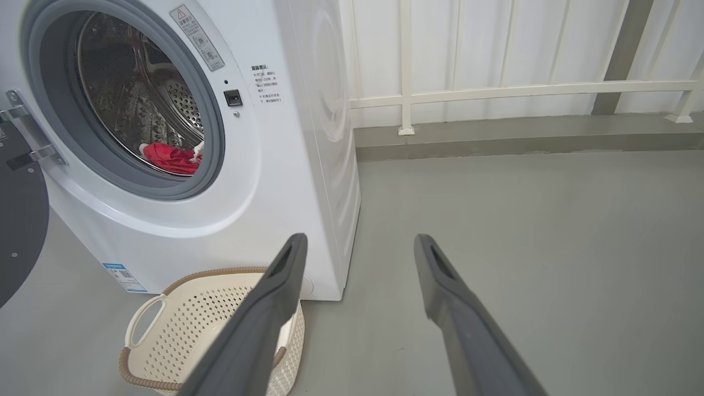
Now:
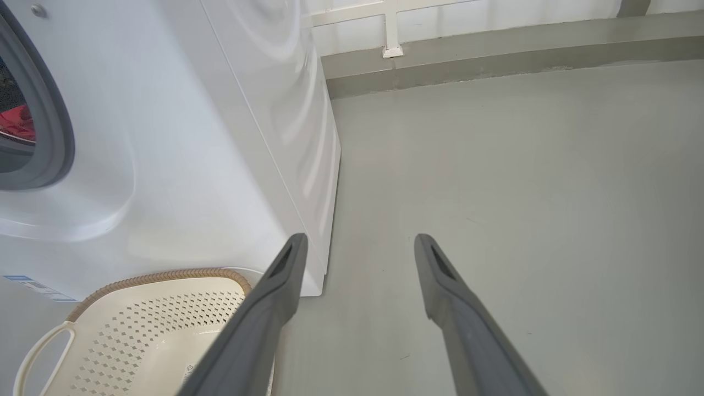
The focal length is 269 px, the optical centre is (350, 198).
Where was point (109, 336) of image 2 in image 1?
[183, 313]
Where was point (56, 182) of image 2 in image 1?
[192, 197]
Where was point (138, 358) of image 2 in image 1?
[196, 336]
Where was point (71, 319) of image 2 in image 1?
[166, 293]
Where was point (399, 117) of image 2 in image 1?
[408, 180]
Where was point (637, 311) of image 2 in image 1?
[577, 331]
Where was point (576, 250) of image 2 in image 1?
[536, 286]
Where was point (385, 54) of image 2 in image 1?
[400, 132]
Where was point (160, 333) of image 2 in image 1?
[215, 320]
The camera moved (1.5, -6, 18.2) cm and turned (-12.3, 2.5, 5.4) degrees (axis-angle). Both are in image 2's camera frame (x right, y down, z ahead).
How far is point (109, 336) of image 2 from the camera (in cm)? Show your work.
Match in image 1: (183, 313)
Lens distortion: too large to triangulate
Depth by eye ≈ 39.4 cm
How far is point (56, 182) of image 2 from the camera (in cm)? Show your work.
Match in image 1: (192, 197)
Lens distortion: too large to triangulate
Depth by eye ≈ 28.9 cm
